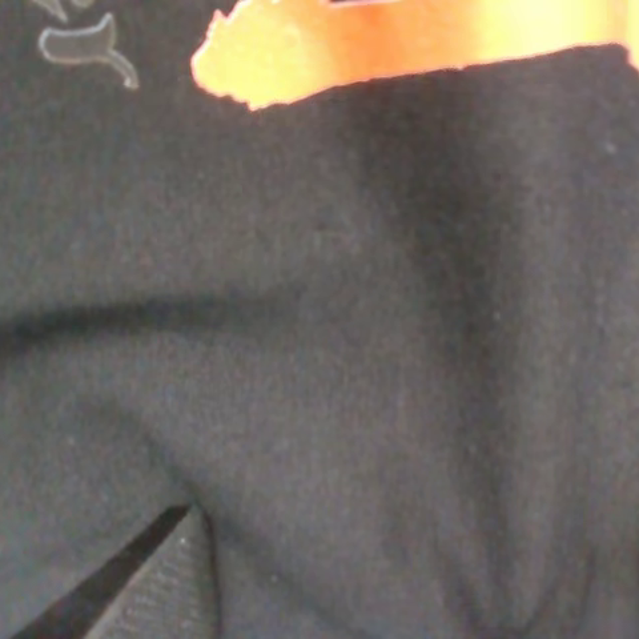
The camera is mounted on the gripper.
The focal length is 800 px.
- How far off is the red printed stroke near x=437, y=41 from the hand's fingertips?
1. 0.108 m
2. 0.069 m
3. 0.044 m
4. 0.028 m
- 2
